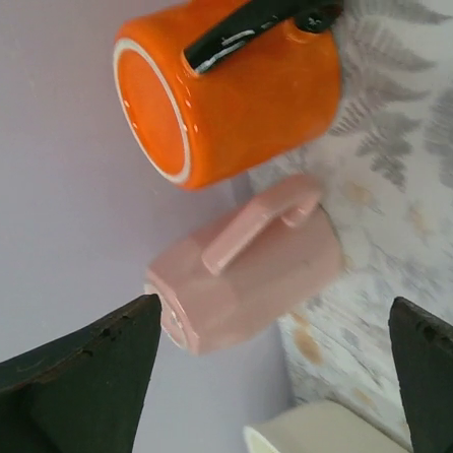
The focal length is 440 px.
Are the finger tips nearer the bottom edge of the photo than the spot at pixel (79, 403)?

no

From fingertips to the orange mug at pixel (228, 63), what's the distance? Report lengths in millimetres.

~103 mm

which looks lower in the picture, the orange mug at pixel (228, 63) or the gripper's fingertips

the gripper's fingertips

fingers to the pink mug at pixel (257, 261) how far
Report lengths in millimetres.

~109 mm

